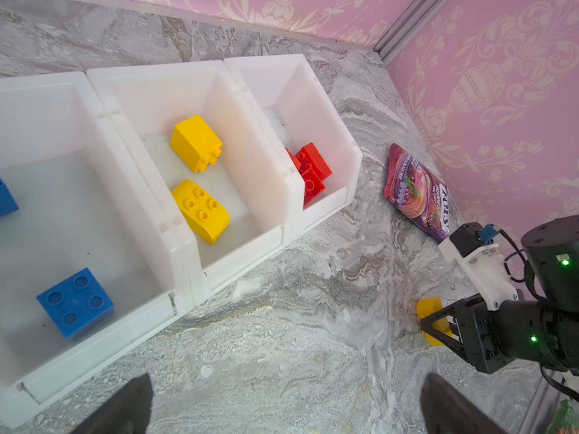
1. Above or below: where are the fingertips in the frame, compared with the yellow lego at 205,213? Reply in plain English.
In the frame, the fingertips are below the yellow lego at 205,213.
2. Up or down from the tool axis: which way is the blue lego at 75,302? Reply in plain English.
In the gripper frame, the vertical direction toward the blue lego at 75,302 is down.
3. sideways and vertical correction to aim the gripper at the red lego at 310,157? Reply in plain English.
Roughly 35 mm right and 4 mm up.
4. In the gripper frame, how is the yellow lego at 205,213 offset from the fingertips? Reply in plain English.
Move the gripper 76 mm left, 20 mm down and 189 mm forward.
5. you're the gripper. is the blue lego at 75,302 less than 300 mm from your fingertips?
Yes
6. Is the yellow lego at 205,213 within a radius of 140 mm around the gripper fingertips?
No
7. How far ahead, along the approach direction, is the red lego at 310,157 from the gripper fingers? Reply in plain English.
The red lego at 310,157 is 299 mm ahead.
